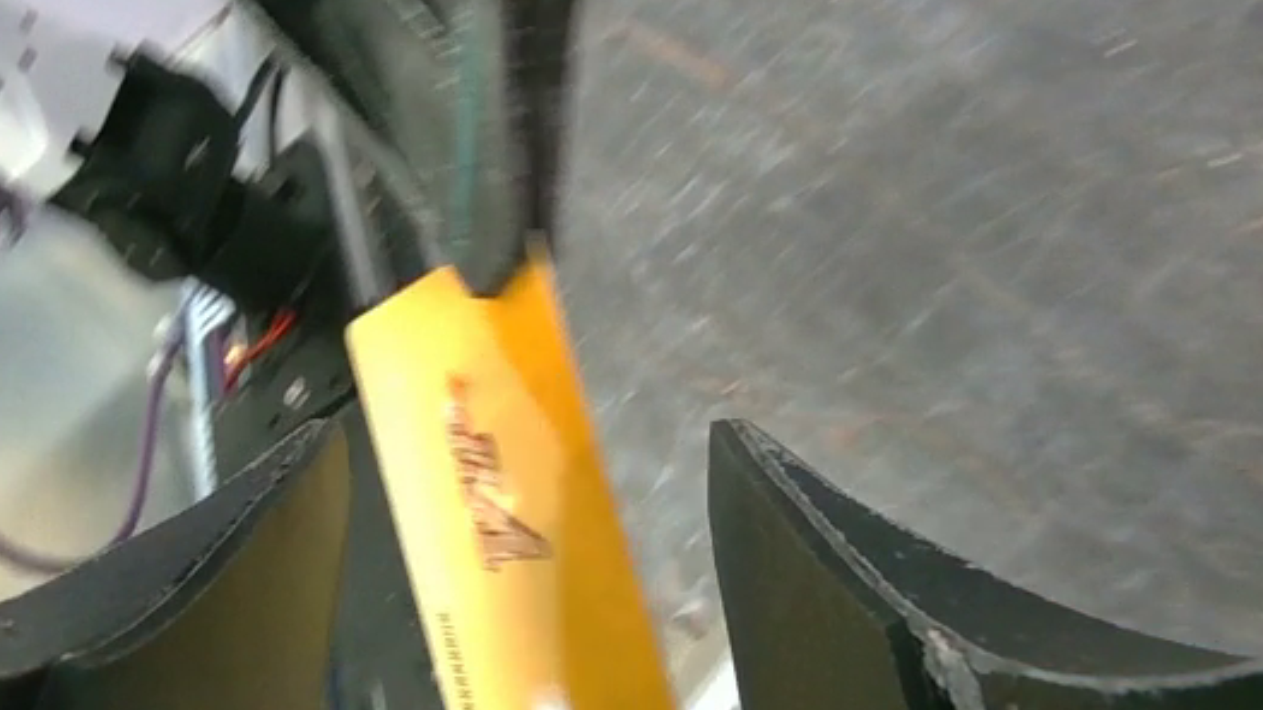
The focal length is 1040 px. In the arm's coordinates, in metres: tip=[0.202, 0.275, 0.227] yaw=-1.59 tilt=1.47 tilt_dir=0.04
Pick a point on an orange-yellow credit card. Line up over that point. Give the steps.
Orange-yellow credit card: pixel (544, 646)
Where the gripper would land: (566, 466)
Offset right in the picture ≈ -0.013 m
Offset up in the picture ≈ -0.022 m
Picture right, in the arm's axes = (cos(yaw), sin(yaw)) = (cos(-1.59), sin(-1.59)) = (-0.019, -1.000)
Picture up, in the arm's axes = (-sin(yaw), cos(yaw)) = (1.000, -0.019)
Move = offset right · picture right + offset up · picture up = -0.013 · (-0.019, -1.000) + (-0.022) · (1.000, -0.019) = (-0.022, 0.013) m
Target = tip + move = (0.202, 0.275) + (-0.022, 0.013) = (0.180, 0.288) m
Length of the move = √((-0.022)² + 0.013²) = 0.026 m
Lined up to begin with (within 0.02 m)? 0.026 ≥ 0.02, so no
